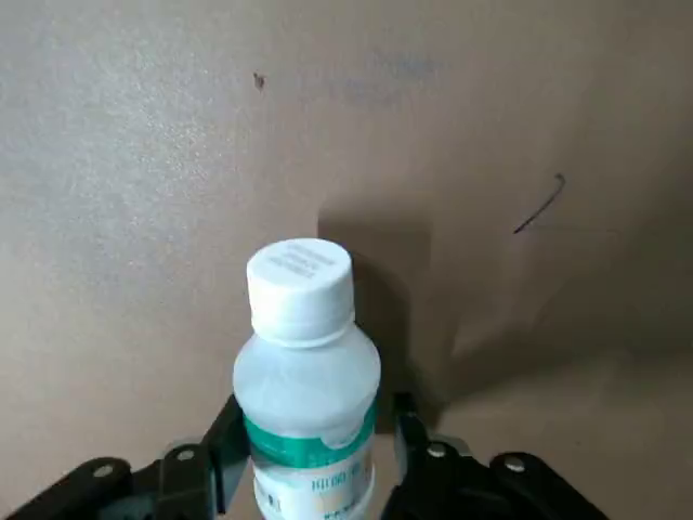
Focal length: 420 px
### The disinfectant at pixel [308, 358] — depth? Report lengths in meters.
0.113

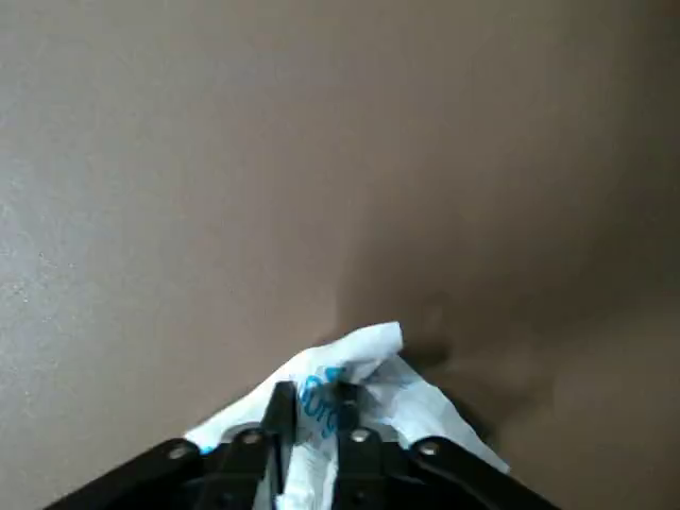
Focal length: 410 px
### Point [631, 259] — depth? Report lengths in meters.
0.148

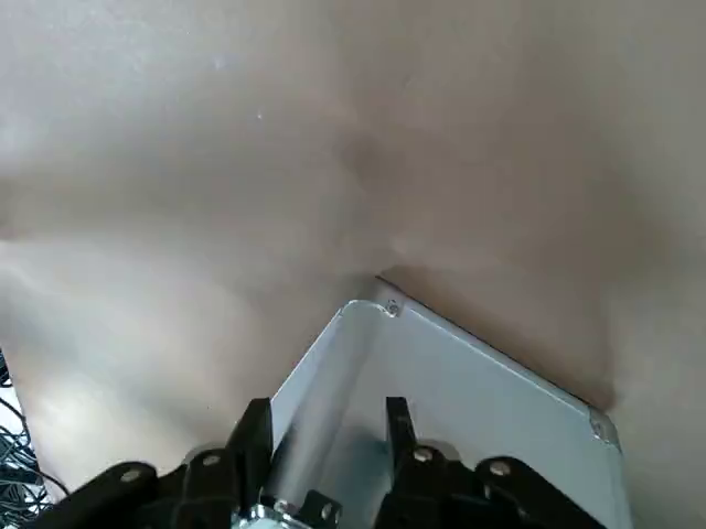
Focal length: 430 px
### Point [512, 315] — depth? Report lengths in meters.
0.209

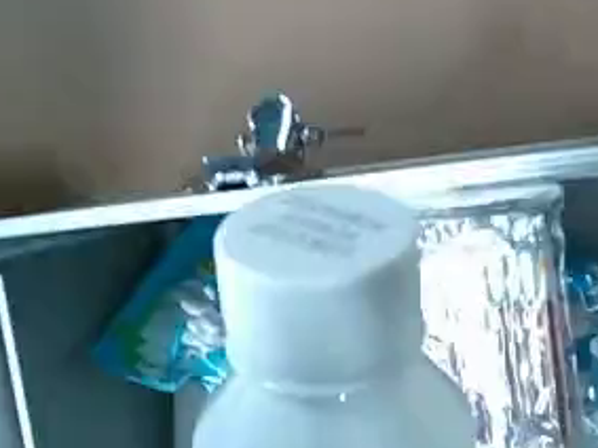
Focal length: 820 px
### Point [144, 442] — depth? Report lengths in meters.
0.362

